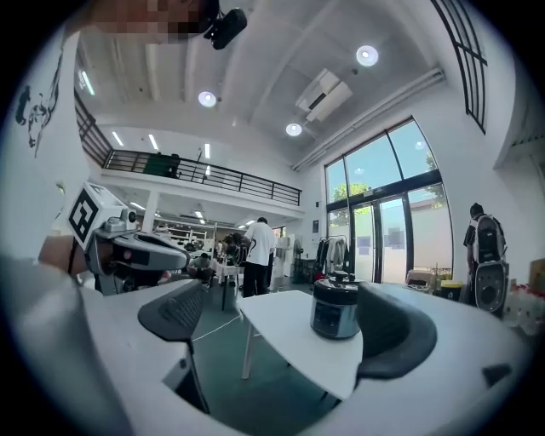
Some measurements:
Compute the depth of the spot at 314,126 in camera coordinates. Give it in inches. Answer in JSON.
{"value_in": 200.6}
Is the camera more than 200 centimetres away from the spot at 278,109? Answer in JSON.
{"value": true}
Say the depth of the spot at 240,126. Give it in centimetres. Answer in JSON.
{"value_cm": 577.3}
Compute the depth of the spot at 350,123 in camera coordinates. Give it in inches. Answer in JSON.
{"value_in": 149.1}
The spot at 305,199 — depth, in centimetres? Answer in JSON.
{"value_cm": 684.6}
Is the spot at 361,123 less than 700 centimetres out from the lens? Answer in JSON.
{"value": true}
